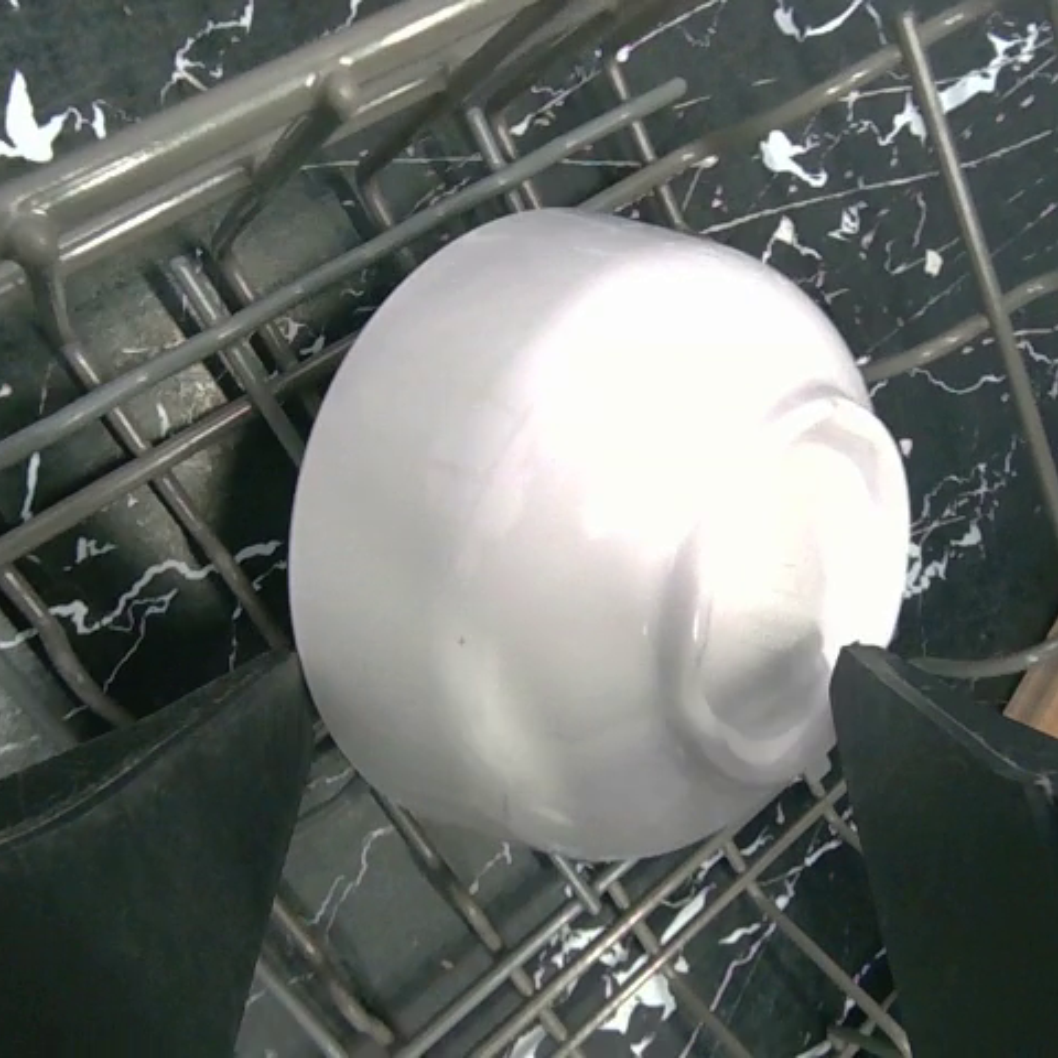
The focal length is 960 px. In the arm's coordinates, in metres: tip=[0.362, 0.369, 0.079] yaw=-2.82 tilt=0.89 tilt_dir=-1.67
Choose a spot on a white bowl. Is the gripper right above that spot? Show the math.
White bowl: at (578, 486)
Where the gripper would land: (576, 661)
Offset right in the image ≈ -0.012 m
Offset up in the image ≈ 0.028 m
Image right, in the arm's axes = (cos(yaw), sin(yaw)) = (cos(-2.82), sin(-2.82)) = (-0.949, -0.316)
Image up, in the arm's axes = (-sin(yaw), cos(yaw)) = (0.316, -0.949)
Move = offset right × image right + offset up × image up = -0.012 × (-0.949, -0.316) + 0.028 × (0.316, -0.949) = (0.020, -0.023) m
Target = tip + move = (0.362, 0.369) + (0.020, -0.023) = (0.382, 0.346) m
Length of the move = √(0.020² + (-0.023)²) = 0.030 m
Lined up (within 0.02 m)? 0.030 ≥ 0.02, so no
